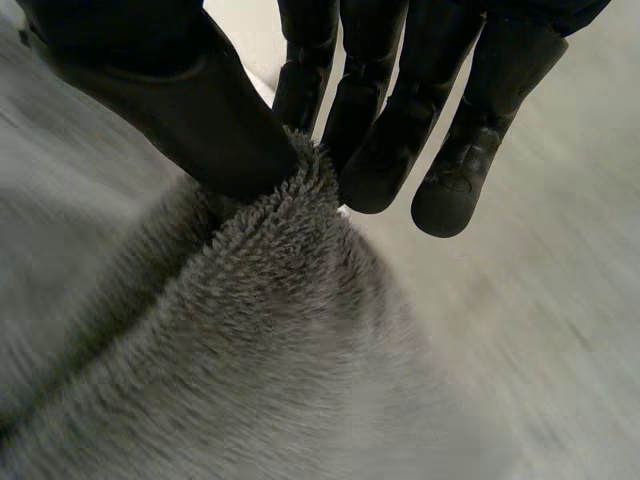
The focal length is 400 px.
i need the depth for pixel 605,143
Report lengths in centimeters. -> 49.1 centimetres
What's the distance to pixel 629,352 from the camera position in centimeters? -> 42.9 centimetres
What depth would a depth sensor at the camera report for pixel 560,189 in centimeters? -> 50.7 centimetres
At what distance from the camera does pixel 629,327 appear in centimeters? -> 43.5 centimetres
distance camera pixel 573,366
Report lengths in centimeters. -> 45.5 centimetres
what depth is pixel 551,369 at
Report lengths in centimeters. -> 46.6 centimetres
